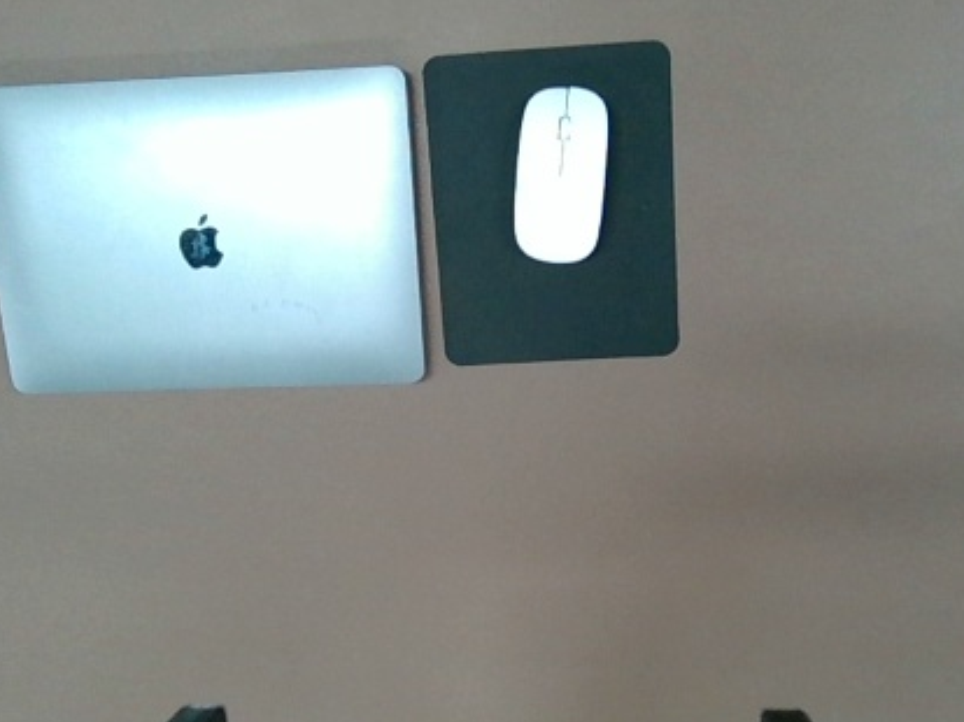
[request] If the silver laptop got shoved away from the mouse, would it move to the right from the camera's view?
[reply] no
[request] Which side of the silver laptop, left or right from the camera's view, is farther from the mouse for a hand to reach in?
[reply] left
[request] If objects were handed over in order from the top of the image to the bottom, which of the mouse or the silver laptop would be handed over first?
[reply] the mouse
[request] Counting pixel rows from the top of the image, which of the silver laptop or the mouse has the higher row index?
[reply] the silver laptop
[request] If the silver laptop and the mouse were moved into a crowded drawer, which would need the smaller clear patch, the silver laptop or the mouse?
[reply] the mouse
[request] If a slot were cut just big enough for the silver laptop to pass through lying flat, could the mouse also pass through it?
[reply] yes
